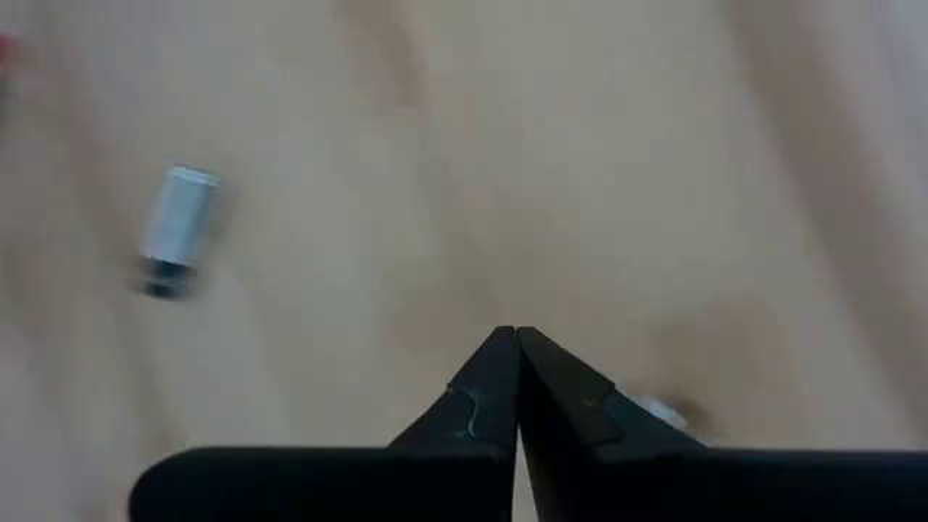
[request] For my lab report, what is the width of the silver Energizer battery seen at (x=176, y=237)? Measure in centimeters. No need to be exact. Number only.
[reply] 2
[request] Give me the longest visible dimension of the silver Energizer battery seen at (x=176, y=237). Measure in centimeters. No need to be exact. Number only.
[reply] 5
